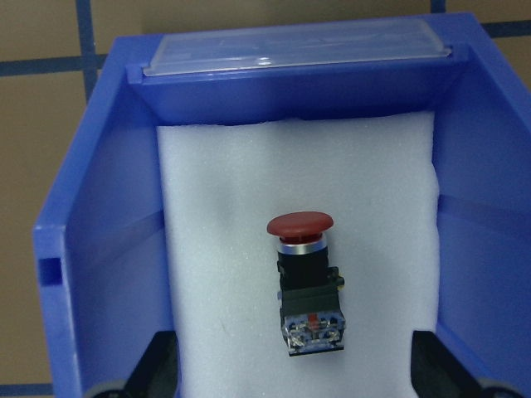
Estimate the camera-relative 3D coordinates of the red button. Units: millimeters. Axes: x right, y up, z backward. (19, -15, -208)
